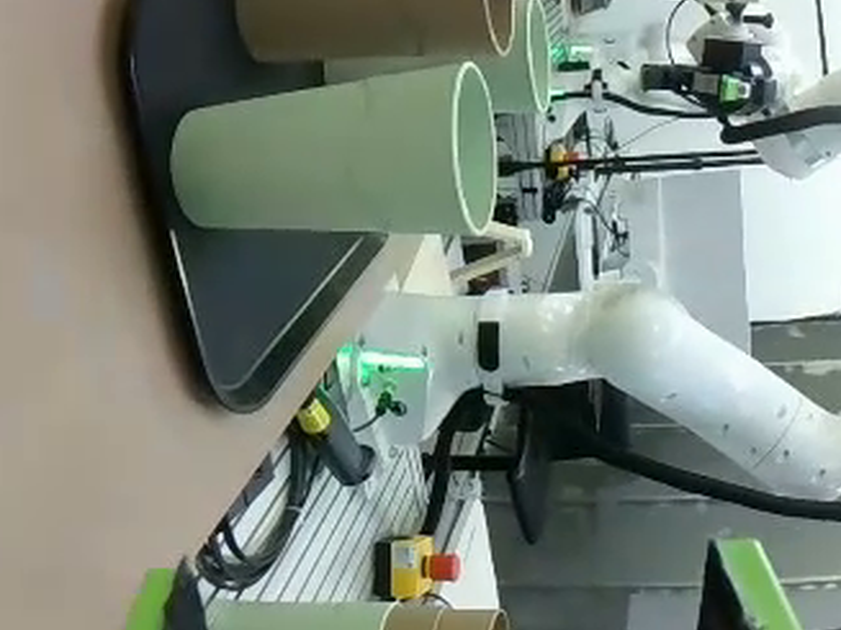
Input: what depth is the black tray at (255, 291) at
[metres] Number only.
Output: 0.566
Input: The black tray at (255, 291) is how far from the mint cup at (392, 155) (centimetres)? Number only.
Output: 18.9
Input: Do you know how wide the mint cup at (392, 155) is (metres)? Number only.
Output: 0.069
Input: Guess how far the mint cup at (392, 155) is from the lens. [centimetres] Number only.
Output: 41.7
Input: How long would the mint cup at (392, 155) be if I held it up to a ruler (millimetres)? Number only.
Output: 166
